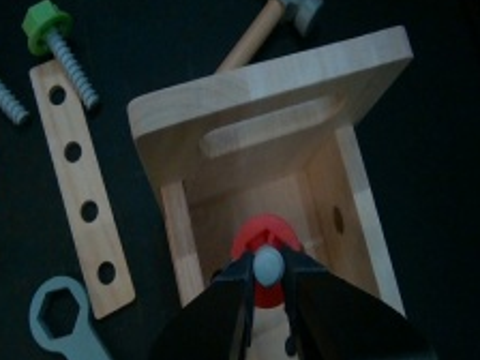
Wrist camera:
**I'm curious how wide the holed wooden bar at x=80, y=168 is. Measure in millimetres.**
29

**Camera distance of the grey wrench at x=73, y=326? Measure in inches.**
9.1

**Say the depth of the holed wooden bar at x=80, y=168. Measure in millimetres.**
244

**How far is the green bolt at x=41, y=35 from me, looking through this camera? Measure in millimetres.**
242

